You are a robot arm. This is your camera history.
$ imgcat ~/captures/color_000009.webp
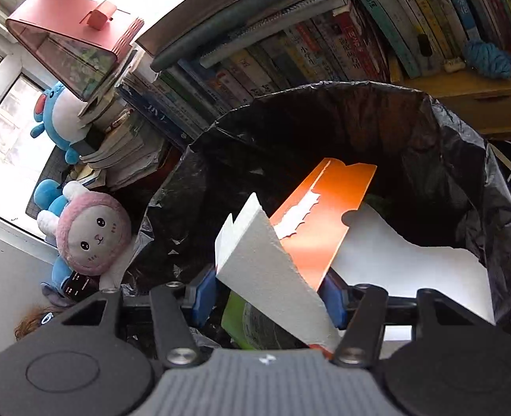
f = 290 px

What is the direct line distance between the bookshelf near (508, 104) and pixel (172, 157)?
About 52.8 centimeters.
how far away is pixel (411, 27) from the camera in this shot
About 26.6 centimeters.
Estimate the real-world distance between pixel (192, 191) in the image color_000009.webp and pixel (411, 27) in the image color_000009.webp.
About 31.3 centimeters.
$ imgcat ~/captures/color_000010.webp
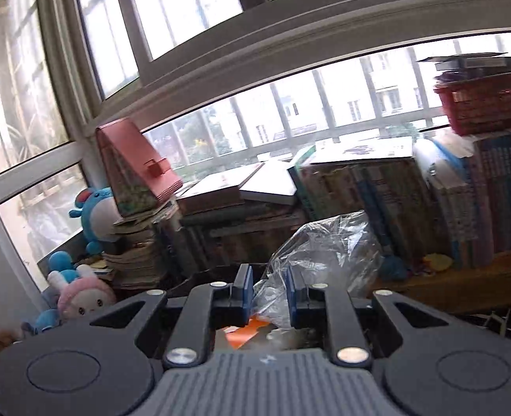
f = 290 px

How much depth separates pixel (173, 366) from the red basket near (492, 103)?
About 27.9 centimeters.
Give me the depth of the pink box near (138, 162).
About 67.5 centimeters.
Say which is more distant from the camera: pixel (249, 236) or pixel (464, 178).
Pixel (249, 236).
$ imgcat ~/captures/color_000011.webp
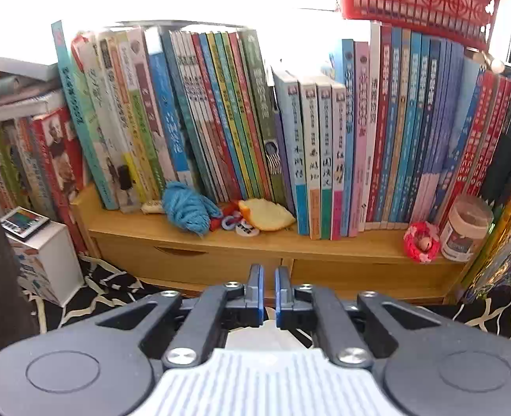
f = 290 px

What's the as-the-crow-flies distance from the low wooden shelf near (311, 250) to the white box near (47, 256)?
About 30.9 centimeters.
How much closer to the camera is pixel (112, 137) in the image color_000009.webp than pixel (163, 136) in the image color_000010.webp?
45.3 centimeters.
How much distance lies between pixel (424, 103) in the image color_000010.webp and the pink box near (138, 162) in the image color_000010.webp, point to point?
About 70.1 centimeters.
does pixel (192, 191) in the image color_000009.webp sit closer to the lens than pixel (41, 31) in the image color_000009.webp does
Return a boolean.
True
